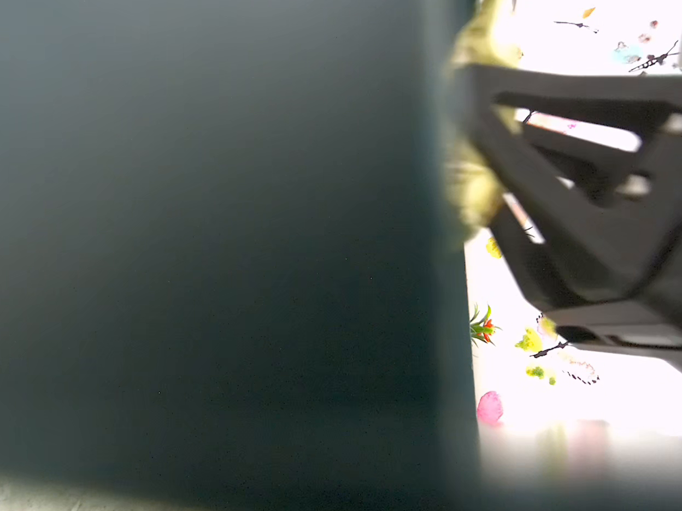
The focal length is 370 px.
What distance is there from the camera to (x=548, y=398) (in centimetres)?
56.0

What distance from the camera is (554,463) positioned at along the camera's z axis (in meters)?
0.102

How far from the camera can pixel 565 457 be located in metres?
0.105

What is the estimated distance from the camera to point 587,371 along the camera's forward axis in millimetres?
545

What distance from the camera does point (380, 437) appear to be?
103 millimetres

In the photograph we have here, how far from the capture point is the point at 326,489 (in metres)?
0.097

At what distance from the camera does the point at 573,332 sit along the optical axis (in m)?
0.116

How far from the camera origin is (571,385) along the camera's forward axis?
55.2 cm

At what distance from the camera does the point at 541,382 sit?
1.855 ft
